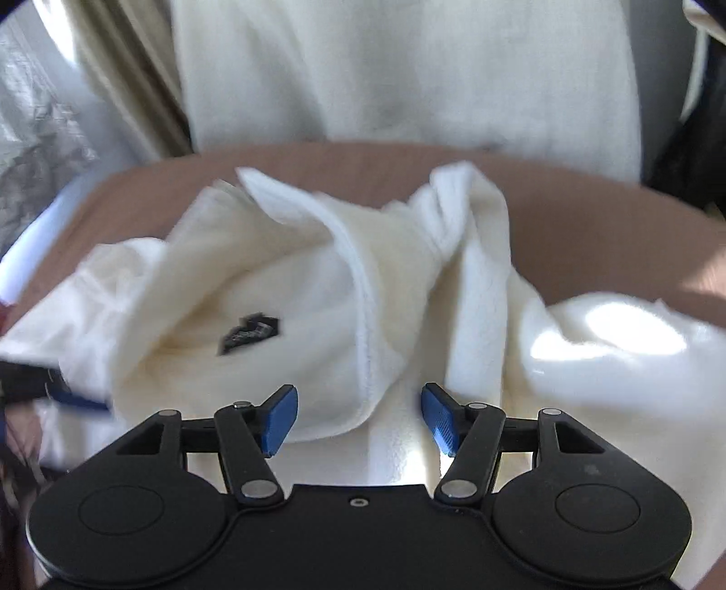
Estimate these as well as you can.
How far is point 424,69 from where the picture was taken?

Approximately 15.1 inches

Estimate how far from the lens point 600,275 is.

Approximately 7.3 inches

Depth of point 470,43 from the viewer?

Approximately 13.1 inches

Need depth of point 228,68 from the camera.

Approximately 19.9 inches

